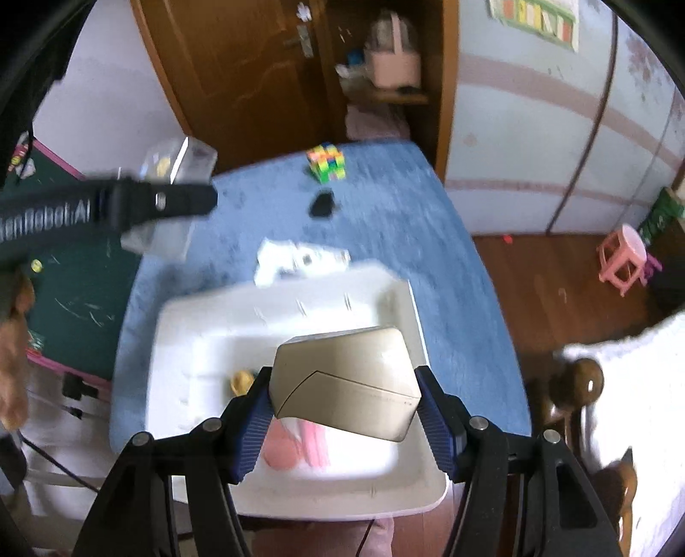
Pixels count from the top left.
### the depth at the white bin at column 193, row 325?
The white bin at column 193, row 325 sits about 331 mm away.

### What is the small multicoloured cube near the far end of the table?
A puzzle cube

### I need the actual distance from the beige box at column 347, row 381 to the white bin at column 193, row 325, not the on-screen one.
324 mm or so.

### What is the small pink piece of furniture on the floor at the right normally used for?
Sitting on

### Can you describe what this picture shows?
A gripper holds a beige box-shaped object over a large white tray on a table with a blue cover, in a room with a wooden door and a wooden floor.

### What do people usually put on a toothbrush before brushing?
Toothpaste

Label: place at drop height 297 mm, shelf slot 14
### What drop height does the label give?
The label gives a drop height of 297 mm.

